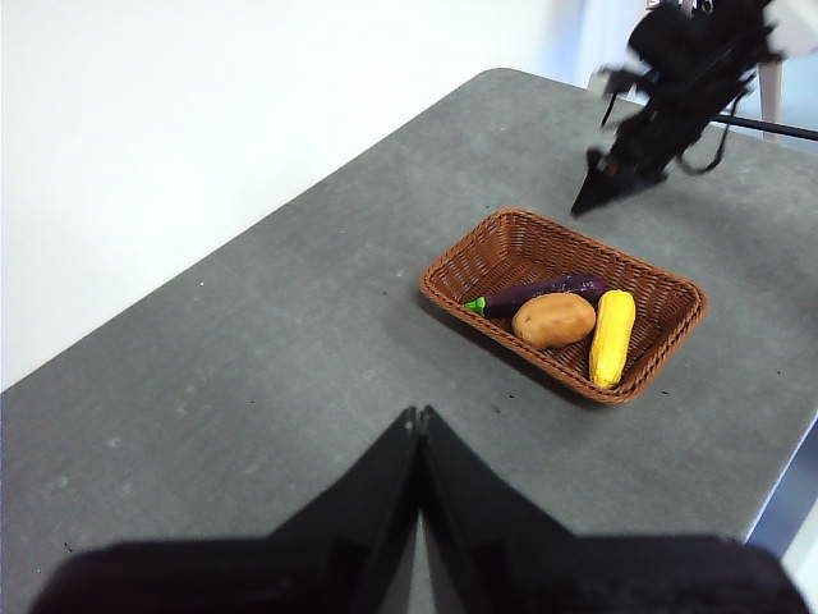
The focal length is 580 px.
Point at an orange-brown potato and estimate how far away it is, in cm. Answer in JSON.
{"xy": [552, 321], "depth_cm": 65.2}
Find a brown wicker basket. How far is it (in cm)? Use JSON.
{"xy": [646, 288], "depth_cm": 69.0}
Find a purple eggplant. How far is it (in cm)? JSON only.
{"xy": [509, 299], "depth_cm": 70.7}
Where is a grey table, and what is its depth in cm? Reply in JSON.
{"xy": [295, 333], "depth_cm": 76.7}
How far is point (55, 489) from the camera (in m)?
0.655
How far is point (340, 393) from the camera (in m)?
0.691
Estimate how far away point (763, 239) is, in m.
0.769
